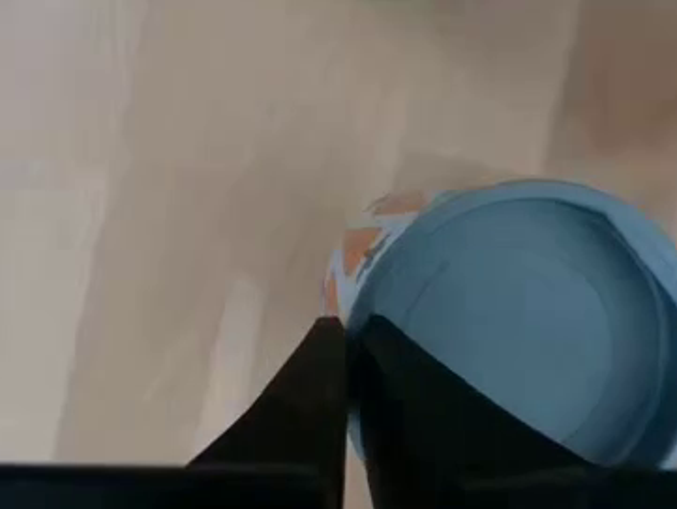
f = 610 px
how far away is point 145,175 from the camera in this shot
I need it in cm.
19.9 centimetres
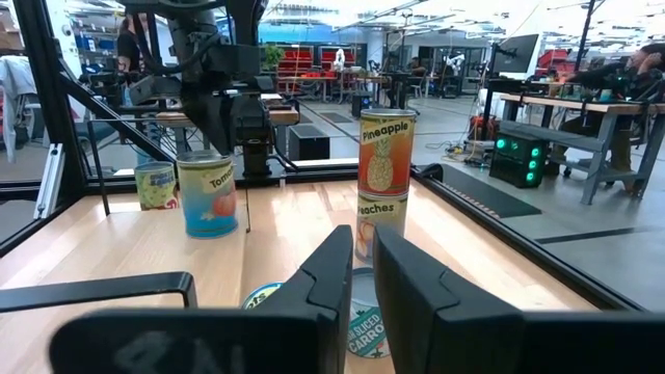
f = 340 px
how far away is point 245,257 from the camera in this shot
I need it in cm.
46.9 centimetres
